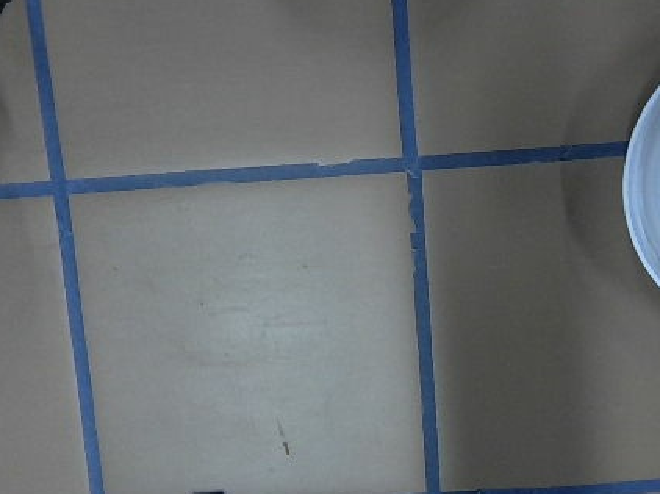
> Between the spot at (0, 296) and the spot at (276, 124), how far is it? Report lengths in centimetres.
23.0
> Estimate the true distance between the spot at (96, 294) and the spot at (83, 458). Report lengths in centimetres.
12.4
> How far does the camera sit from the spot at (0, 296)? Report lengths in centimetres.
53.6
> the depth at the spot at (83, 458)? Report lengths in centimetres.
55.2
> Estimate, in the real 3D scene, the distance from the spot at (246, 257) to the spot at (516, 218). Report lengths in centimetres.
18.8
> What depth does the camera see the spot at (276, 124) at? Report lengths in centimetres.
49.3
> In this image, is the spot at (516, 218) over 100 cm away from the camera? (Y/N)
N
> Depth of the spot at (607, 22) from the viewer? Report lengths in centimetres.
45.8
